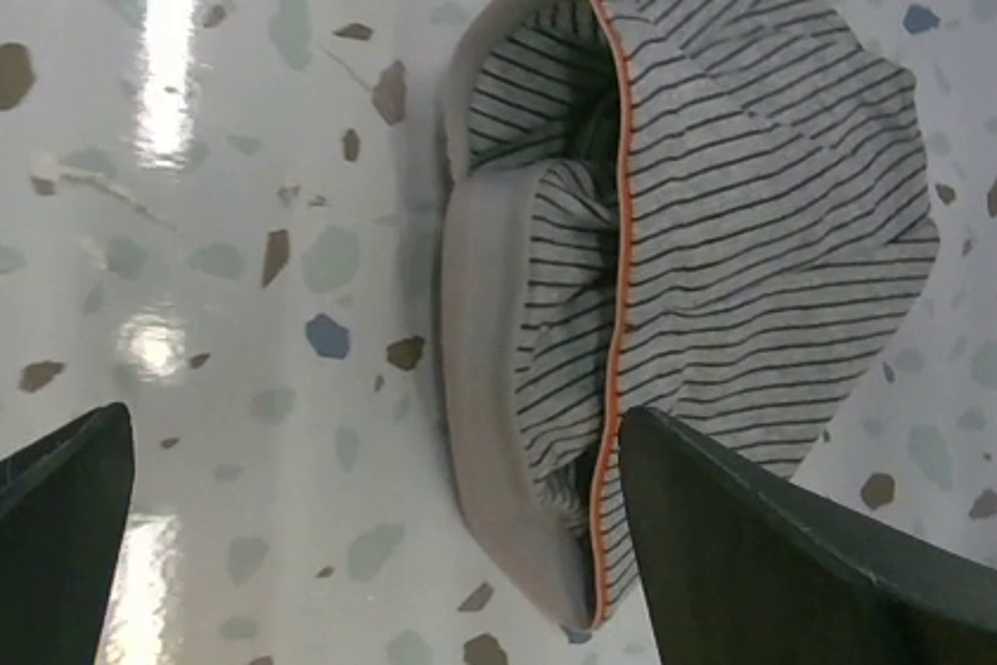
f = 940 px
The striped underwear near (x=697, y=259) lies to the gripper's right.
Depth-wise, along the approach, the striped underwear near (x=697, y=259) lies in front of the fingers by 0.100 m.
